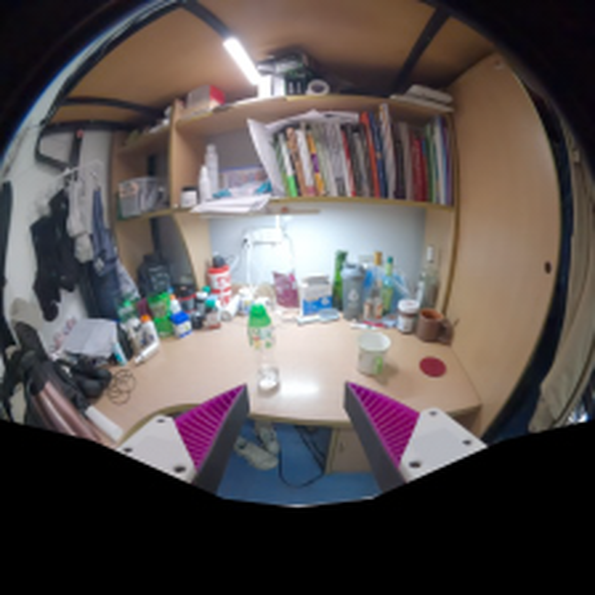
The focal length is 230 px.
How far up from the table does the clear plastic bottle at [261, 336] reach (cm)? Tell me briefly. The clear plastic bottle at [261, 336] stands 21.6 centimetres high.
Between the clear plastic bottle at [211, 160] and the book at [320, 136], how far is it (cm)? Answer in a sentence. The book at [320, 136] and the clear plastic bottle at [211, 160] are 42.2 centimetres apart.
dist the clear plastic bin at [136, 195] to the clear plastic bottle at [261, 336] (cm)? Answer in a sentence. The estimated distance from the clear plastic bottle at [261, 336] to the clear plastic bin at [136, 195] is 77.7 centimetres.
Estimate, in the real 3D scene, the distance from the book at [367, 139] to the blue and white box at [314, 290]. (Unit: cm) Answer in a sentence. The Euclidean distance from the book at [367, 139] to the blue and white box at [314, 290] measures 59.8 centimetres.
